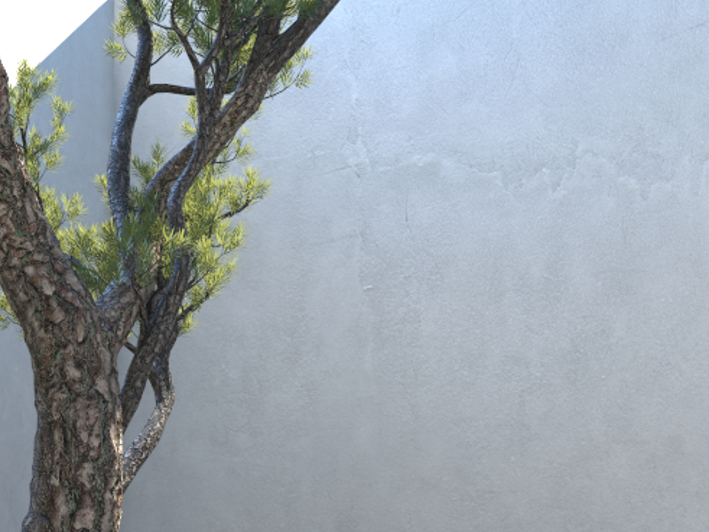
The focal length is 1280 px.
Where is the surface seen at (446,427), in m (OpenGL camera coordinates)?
(0.33, -0.57, -4.53)

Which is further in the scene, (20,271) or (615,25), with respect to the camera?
(615,25)

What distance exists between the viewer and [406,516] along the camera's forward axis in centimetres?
455

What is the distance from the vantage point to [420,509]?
4537 millimetres

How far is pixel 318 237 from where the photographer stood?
189 inches

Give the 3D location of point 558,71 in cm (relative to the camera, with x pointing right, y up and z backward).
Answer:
(71, 68, -452)

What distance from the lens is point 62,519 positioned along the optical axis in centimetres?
169

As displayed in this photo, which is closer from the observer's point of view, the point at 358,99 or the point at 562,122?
the point at 562,122

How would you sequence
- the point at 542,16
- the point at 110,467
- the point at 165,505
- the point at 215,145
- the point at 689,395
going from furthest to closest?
1. the point at 165,505
2. the point at 542,16
3. the point at 689,395
4. the point at 215,145
5. the point at 110,467

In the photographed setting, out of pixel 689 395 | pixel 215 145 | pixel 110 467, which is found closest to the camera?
pixel 110 467

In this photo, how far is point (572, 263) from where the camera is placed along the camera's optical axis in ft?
14.5

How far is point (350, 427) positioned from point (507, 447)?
23.3 inches

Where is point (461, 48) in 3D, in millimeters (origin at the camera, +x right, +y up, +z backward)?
(383, 782, -4657)

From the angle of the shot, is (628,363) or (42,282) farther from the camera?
(628,363)

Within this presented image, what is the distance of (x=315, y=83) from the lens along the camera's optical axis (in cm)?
486

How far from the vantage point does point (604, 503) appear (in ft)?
14.1

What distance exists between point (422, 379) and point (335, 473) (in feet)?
1.57

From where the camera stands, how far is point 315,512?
468cm

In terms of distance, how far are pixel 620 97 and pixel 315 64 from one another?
116 centimetres

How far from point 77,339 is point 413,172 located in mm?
2997

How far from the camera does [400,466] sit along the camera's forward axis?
180 inches

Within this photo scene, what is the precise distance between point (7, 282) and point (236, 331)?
309 centimetres

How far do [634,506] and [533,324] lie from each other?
27.6 inches
